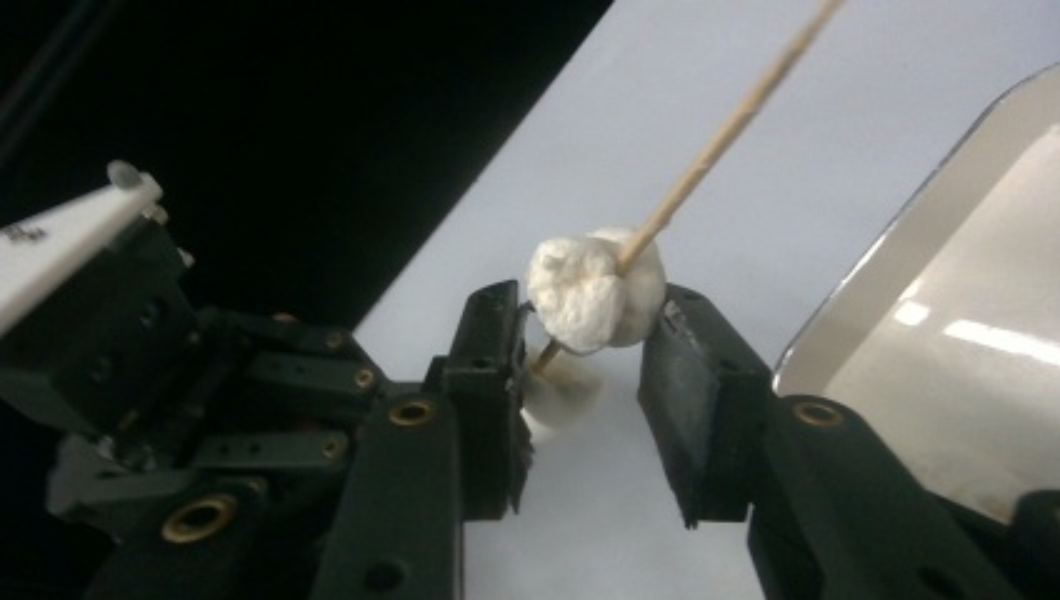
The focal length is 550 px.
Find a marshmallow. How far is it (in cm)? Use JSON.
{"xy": [598, 306], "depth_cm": 8.7}
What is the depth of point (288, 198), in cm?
66.4
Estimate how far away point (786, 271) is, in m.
0.21
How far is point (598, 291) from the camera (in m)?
0.09
